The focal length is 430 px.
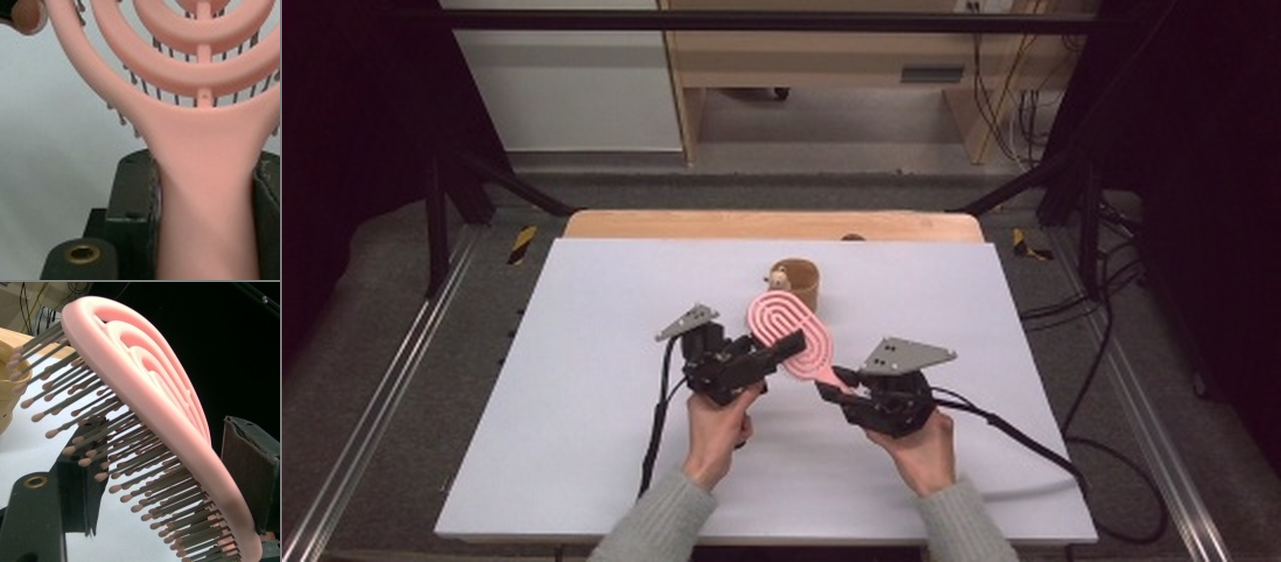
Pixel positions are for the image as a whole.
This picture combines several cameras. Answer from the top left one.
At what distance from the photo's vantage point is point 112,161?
26.5cm

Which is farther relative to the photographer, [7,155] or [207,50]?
[7,155]

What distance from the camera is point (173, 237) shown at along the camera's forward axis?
9.0 centimetres

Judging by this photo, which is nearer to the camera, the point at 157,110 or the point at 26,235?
the point at 157,110

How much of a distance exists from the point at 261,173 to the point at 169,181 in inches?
0.79

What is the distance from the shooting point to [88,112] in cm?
29.8

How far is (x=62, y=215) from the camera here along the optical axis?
241mm

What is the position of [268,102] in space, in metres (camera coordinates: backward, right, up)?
(-0.097, 0.029, 0.009)

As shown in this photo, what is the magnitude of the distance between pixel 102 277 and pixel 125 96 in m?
0.049

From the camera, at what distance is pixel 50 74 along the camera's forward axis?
13.02 inches

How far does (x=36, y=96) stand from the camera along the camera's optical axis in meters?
0.315

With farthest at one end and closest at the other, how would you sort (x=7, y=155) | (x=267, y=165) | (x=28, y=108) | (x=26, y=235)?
(x=28, y=108) → (x=7, y=155) → (x=26, y=235) → (x=267, y=165)

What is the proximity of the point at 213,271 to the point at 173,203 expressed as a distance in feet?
0.054

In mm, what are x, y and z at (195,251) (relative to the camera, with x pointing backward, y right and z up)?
(-88, 12, -23)

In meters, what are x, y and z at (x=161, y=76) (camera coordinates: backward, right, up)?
(-0.102, 0.005, 0.015)

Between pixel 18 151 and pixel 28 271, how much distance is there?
0.085 meters

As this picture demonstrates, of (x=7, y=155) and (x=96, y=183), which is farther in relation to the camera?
(x=7, y=155)

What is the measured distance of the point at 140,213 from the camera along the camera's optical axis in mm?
76

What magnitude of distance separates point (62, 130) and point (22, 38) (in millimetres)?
120

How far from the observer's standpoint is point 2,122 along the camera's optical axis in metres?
0.299

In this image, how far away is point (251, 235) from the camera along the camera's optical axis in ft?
0.297

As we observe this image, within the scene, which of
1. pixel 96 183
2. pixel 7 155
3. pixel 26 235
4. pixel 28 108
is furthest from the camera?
pixel 28 108

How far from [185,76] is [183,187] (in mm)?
26
